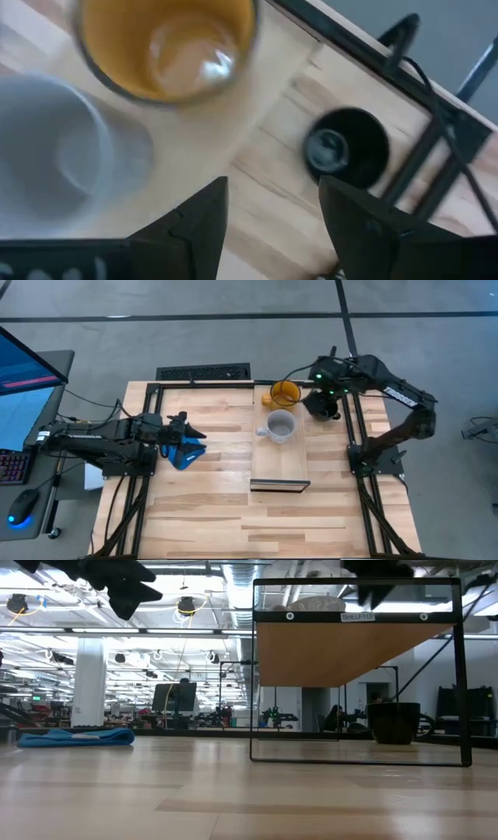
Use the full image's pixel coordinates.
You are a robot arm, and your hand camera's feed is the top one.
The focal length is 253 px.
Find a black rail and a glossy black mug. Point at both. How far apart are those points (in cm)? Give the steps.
Black rail: pixel (419, 152), depth: about 38.3 cm
Glossy black mug: pixel (347, 148), depth: about 38.8 cm
Offset across the image: about 10.9 cm
Depth offset = 38.8 - 38.3 = 0.5 cm
Total distance = sqrt(offset across the image^2 + depth offset^2) = sqrt(10.9^2 + 0.5^2) = 10.9 cm
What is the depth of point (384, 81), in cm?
40.0
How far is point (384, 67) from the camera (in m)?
0.38
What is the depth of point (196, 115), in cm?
24.6
